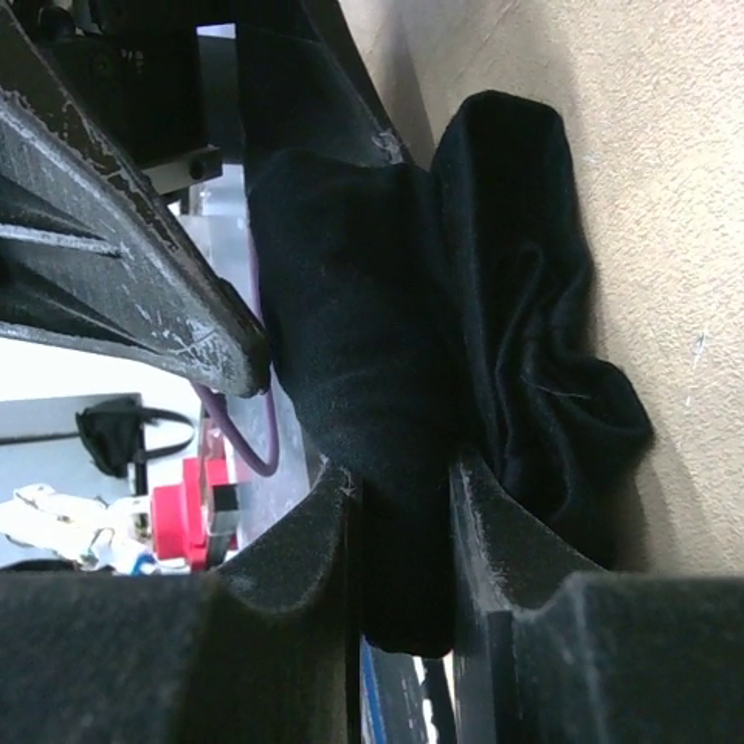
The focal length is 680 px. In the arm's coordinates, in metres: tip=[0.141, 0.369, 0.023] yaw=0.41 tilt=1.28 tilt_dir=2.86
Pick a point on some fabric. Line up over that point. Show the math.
Fabric: pixel (425, 264)
Going straight down, the gripper lands at: (506, 440)
Offset right in the image: about 0.001 m
Offset up in the image: about 0.041 m
Image right, in the arm's axes = (cos(yaw), sin(yaw)) = (cos(0.41), sin(0.41)) = (0.917, 0.399)
Image up, in the arm's axes = (-sin(yaw), cos(yaw)) = (-0.399, 0.917)
Move = offset right * image right + offset up * image up = 0.001 * (0.917, 0.399) + 0.041 * (-0.399, 0.917) = (-0.015, 0.038) m
Target = tip + move = (0.141, 0.369) + (-0.015, 0.038) = (0.126, 0.407) m
Length of the move = sqrt((-0.015)^2 + 0.038^2) = 0.041 m
Lined up before moving (within 0.02 m)? 0.041 >= 0.02, so no
